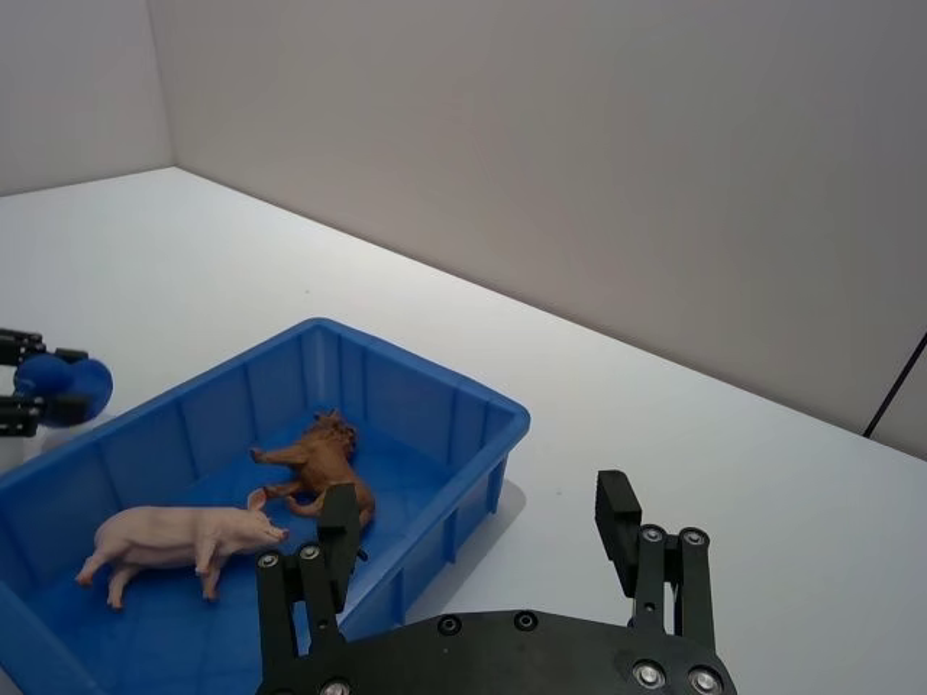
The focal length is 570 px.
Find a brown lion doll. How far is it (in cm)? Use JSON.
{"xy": [326, 461], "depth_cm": 35.0}
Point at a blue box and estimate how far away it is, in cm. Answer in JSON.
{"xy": [478, 413], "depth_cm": 35.4}
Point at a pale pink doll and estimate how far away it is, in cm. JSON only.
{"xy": [181, 540], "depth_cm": 28.9}
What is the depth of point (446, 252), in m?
0.653
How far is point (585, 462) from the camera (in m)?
0.409
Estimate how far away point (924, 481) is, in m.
0.416
